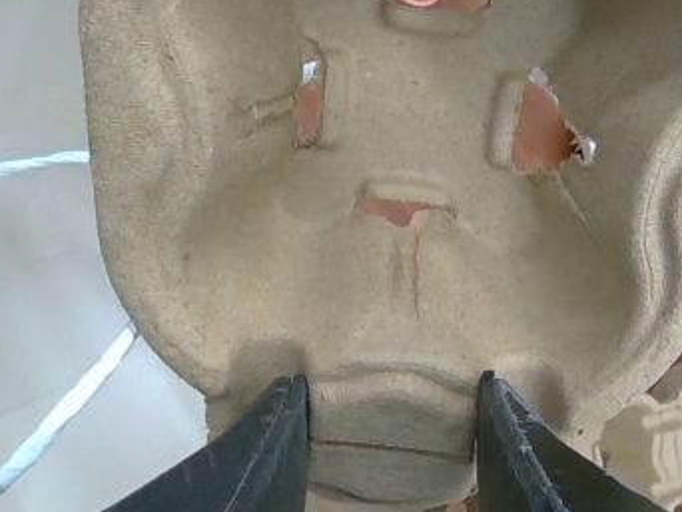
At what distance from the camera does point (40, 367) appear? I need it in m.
I'd estimate 0.446 metres.

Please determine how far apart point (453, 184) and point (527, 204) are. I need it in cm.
I'd say 1.5 centimetres.

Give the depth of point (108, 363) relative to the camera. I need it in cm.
About 45.2 centimetres.

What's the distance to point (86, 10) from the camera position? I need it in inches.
Approximately 4.6 inches.

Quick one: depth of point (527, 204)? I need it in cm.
Point (527, 204) sits about 15.5 centimetres away.

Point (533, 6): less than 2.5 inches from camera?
No

